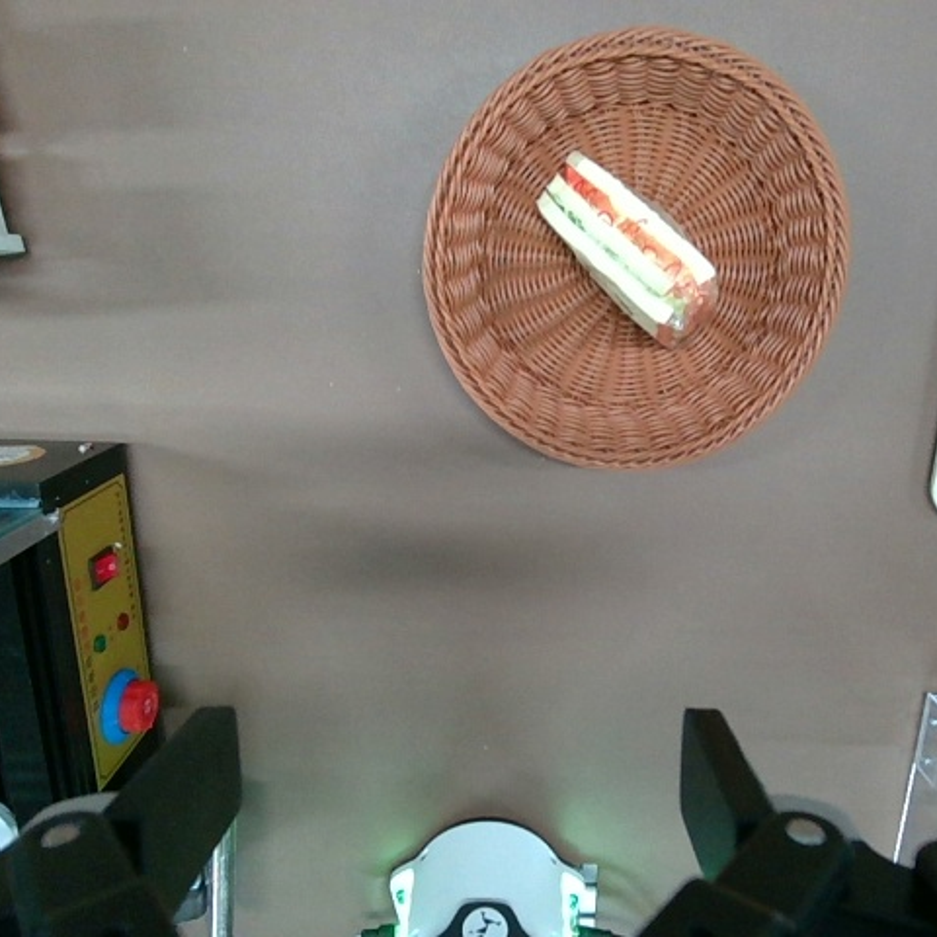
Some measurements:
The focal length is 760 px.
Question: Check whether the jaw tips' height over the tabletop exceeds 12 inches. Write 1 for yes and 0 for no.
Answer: 1

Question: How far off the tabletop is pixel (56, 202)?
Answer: Its height is 0.0 inches.

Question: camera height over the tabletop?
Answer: The camera is at 23.5 inches.

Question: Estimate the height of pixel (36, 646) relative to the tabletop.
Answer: Its height is 5.3 inches.

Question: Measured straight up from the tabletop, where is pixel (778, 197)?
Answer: Its height is 0.8 inches.

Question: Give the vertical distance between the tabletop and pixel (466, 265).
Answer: It's 1.1 inches up.

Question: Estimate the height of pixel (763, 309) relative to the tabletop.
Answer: Its height is 0.6 inches.

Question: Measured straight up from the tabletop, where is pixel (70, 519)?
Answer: It's 3.8 inches up.

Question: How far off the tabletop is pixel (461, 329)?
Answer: It's 1.5 inches up.

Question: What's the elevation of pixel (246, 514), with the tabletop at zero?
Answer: It's 0.0 inches up.

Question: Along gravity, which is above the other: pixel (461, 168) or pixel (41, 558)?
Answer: Pixel (41, 558) is higher.

